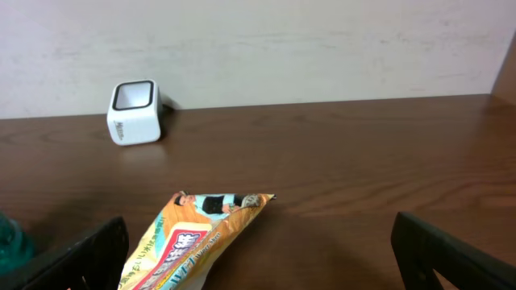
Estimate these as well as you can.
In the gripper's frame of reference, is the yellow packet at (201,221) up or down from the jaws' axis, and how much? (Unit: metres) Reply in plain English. You'd move 0.10 m down.
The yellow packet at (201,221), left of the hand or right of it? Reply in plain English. Confirmed: left.
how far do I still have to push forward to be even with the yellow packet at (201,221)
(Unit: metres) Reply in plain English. The yellow packet at (201,221): 0.13 m.
